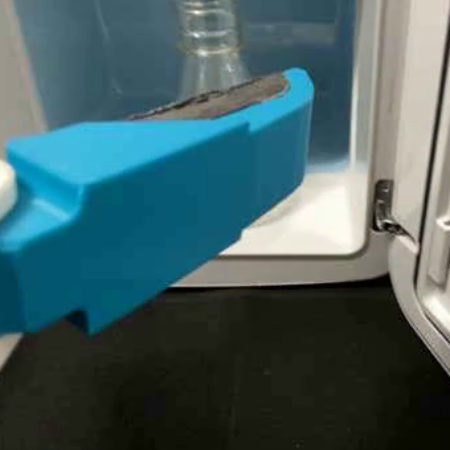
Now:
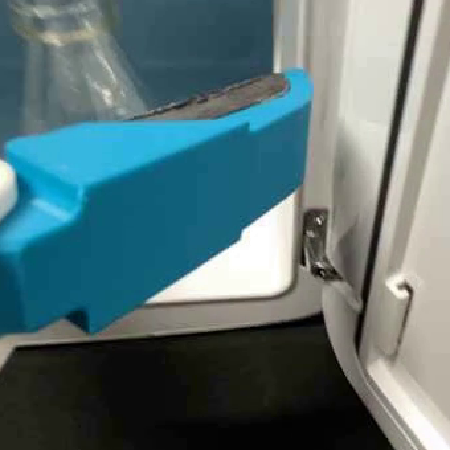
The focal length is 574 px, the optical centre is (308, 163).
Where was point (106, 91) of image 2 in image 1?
hidden
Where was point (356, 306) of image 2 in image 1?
[414, 249]
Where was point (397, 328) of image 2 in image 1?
[445, 258]
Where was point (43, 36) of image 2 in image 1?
[197, 52]
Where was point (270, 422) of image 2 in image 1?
[346, 350]
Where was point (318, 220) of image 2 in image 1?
[385, 189]
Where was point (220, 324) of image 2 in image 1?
[307, 281]
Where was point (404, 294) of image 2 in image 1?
[449, 228]
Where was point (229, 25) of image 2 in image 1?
[315, 64]
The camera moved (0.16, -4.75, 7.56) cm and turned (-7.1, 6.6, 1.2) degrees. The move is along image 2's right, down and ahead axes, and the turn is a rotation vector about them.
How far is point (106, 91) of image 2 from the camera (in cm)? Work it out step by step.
In image 1: hidden, so can't triangulate
Depth by eye: about 23.6 cm
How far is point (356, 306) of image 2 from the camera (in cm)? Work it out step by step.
In image 1: (414, 249)
Lens distortion: small
Without the rotation = (414, 249) rotated by (7.1, -6.6, -1.2) degrees = (347, 175)
Shift in y = 175 - 306 = -131 px
Pixels from centre = 175 - 163 = 12 px
Depth = (focal length * move down - pixels from centre * move ahead) / shift = (574 * (-4.75) - 12 * 7.56) / (-131) = (-2726.5 - 90.72) / (-131) = -2817.22 / (-131) = 21.5 cm
